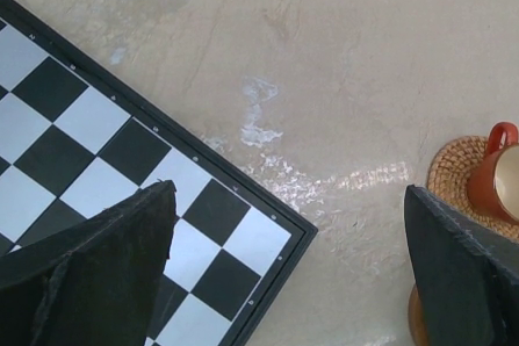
Suppose the woven coaster located at (454, 163) gets nudged to the right in the picture; would it end up more centred?
[1] no
[2] yes
[1] no
Pulling the chessboard located at (47, 141) to centre it in the picture: is the trailing edge its left or right side?
[1] left
[2] right
[1] left
